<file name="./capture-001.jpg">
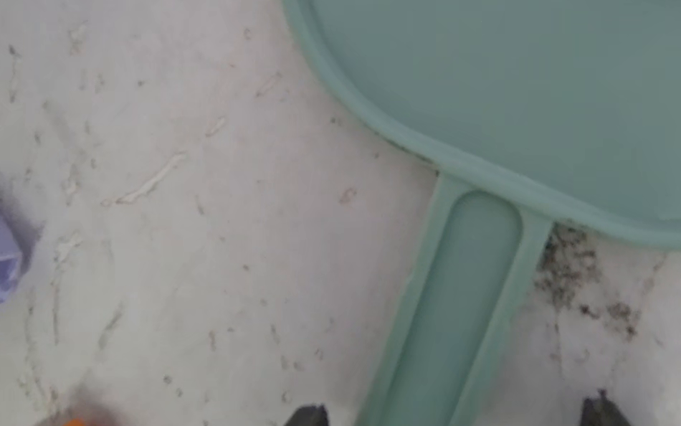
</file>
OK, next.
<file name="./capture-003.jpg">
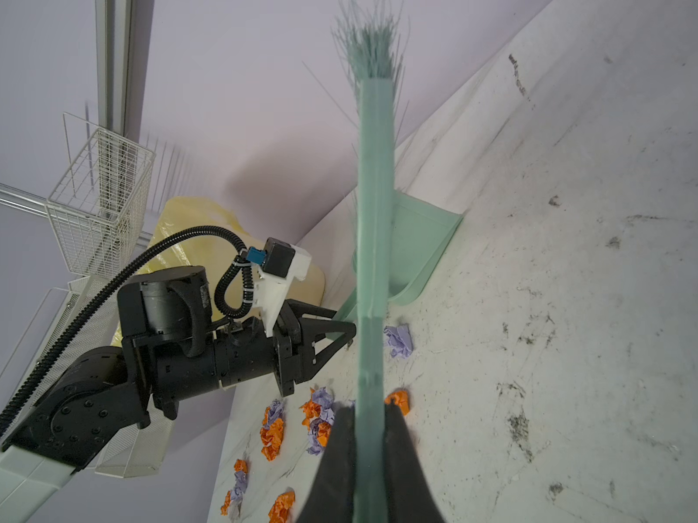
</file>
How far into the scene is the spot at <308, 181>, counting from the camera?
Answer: 0.608 metres.
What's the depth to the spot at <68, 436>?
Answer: 0.249 metres.
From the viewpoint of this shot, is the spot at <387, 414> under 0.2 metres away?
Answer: Yes.
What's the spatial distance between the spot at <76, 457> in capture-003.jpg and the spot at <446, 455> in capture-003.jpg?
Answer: 0.304 metres.
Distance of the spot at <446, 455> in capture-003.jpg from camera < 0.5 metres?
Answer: Yes.
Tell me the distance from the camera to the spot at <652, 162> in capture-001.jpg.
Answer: 0.077 metres.
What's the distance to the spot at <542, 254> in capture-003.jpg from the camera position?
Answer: 0.232 metres.
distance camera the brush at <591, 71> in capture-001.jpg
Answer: 0.078 metres.
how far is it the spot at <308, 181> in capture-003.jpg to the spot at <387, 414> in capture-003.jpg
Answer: 0.566 metres.
